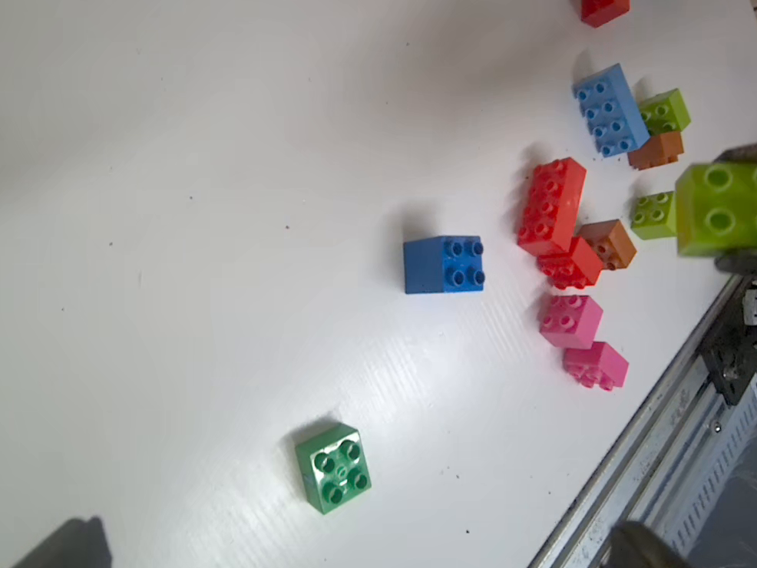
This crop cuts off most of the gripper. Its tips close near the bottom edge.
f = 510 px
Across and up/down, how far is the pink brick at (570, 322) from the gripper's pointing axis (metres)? Right by 0.152 metres, then down by 0.116 metres
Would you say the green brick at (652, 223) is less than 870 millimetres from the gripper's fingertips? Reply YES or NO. YES
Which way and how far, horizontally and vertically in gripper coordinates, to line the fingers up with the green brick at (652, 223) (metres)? Right by 0.252 metres, then down by 0.086 metres
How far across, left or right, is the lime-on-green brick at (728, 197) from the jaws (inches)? Right by 6.0 inches
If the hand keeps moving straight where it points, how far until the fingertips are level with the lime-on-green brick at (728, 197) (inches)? 5.2 inches
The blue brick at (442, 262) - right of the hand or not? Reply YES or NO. YES
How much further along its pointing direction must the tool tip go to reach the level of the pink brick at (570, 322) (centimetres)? 24.1 centimetres
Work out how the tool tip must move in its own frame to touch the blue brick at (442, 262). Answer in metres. Right by 0.051 metres, then down by 0.050 metres, then forward by 0.201 metres
